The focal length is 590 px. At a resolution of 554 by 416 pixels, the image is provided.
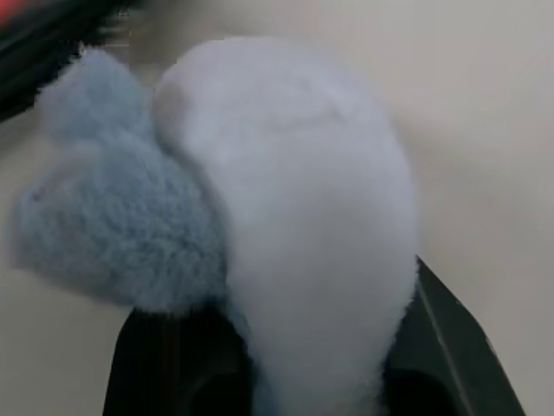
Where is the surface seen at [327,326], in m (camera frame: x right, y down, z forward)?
(0.005, 0.012, 0.061)

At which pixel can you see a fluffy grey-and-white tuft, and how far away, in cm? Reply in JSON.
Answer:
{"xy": [238, 190], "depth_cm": 6.0}

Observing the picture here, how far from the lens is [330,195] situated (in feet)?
0.202

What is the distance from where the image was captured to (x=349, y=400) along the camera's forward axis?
0.209 ft

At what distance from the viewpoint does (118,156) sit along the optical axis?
0.197ft

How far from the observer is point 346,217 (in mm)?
62

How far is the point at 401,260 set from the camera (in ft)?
0.213

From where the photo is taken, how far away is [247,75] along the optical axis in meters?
0.069

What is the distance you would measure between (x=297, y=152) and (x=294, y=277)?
0.042ft

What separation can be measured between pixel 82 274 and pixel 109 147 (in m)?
0.014

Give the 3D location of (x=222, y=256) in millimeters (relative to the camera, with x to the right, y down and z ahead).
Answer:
(-6, 5, 61)

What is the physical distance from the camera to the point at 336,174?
62 millimetres

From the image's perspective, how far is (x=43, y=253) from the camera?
6.1 cm

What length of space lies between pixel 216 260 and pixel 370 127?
0.076 ft
